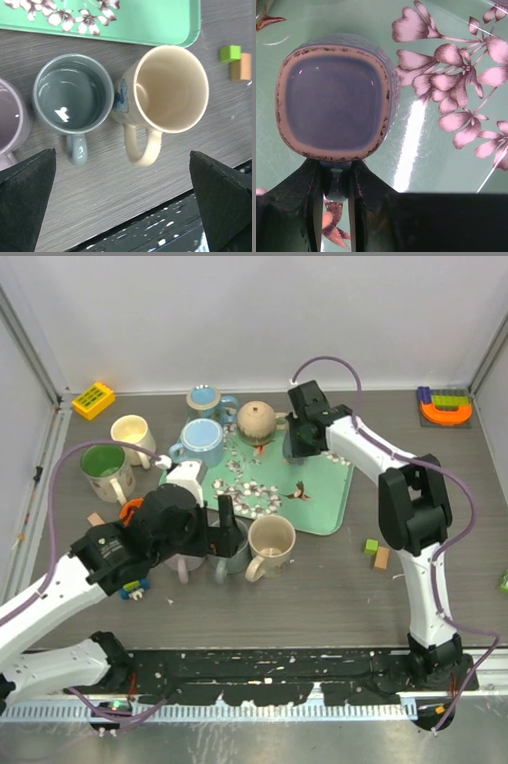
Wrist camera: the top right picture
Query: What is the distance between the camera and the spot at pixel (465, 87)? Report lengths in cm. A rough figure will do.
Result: Maybe 19 cm.
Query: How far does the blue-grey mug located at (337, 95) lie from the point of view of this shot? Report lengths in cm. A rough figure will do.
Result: Its depth is about 8 cm.
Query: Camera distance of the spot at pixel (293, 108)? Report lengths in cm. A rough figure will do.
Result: It's about 8 cm away.
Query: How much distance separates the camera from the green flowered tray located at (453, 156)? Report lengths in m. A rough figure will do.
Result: About 0.20 m from the camera.
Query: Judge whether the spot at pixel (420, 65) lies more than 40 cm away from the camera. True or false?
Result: false
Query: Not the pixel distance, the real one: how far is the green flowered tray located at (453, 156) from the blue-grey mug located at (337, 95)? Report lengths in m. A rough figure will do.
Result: They're about 0.14 m apart.
